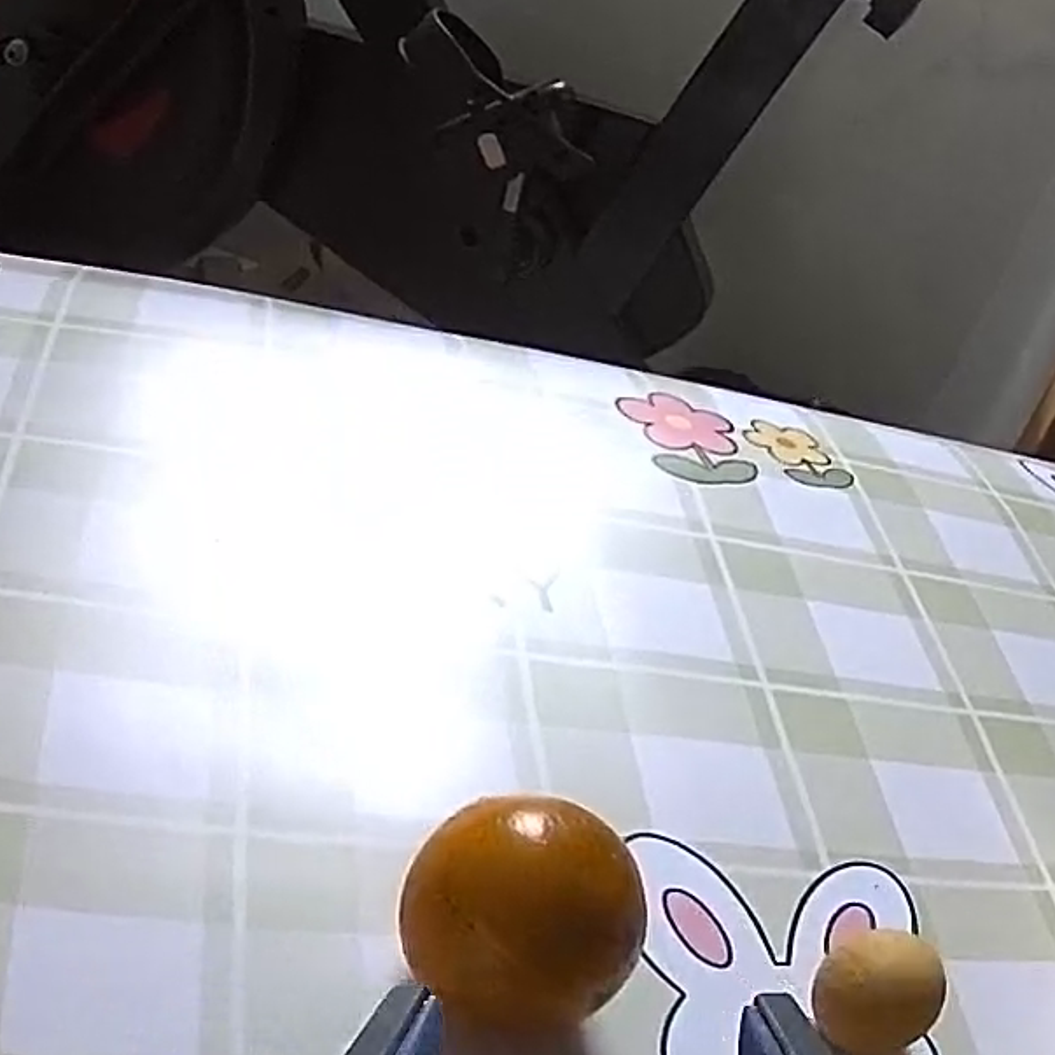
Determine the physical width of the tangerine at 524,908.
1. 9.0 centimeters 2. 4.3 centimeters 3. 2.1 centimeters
2.
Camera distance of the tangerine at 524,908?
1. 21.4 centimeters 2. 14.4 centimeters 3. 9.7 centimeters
1.
